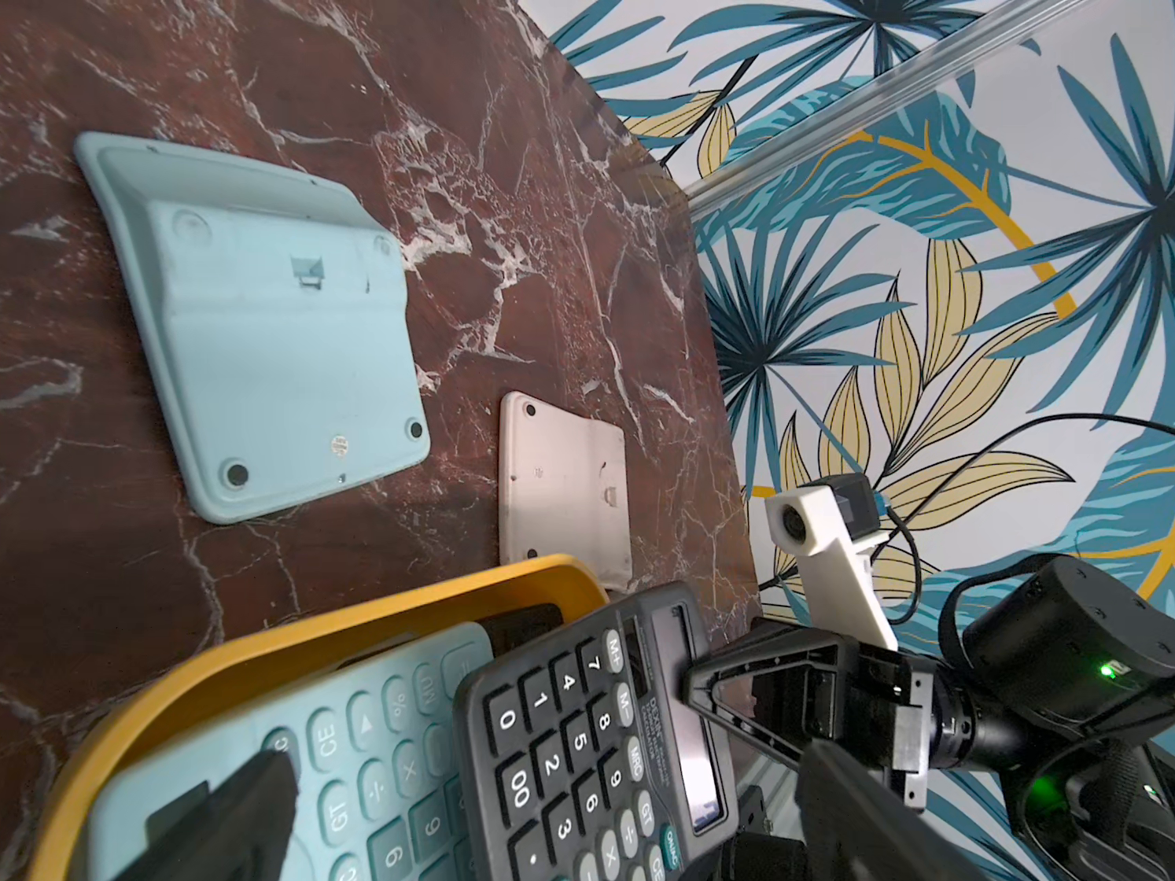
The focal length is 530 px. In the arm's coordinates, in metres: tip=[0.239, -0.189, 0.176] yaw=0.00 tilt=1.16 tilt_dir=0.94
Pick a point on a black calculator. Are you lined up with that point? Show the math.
Black calculator: pixel (596, 768)
Going straight down, the gripper lands at: (255, 739)
Error right in the image ≈ 0.111 m
Error up in the image ≈ -0.015 m
Image right, in the arm's axes = (cos(yaw), sin(yaw)) = (cos(0.00), sin(0.00)) = (1.000, 0.000)
Image up, in the arm's axes = (-sin(yaw), cos(yaw)) = (0.000, 1.000)
Move = error right × image right + error up × image up = 0.111 × (1.000, 0.000) + (-0.015) × (0.000, 1.000) = (0.111, -0.015) m
New position = tip + move = (0.239, -0.189) + (0.111, -0.015) = (0.350, -0.204) m
Length of the move = √(0.111² + (-0.015)²) = 0.112 m
Lined up (within 0.02 m)? 0.112 ≥ 0.02, so no
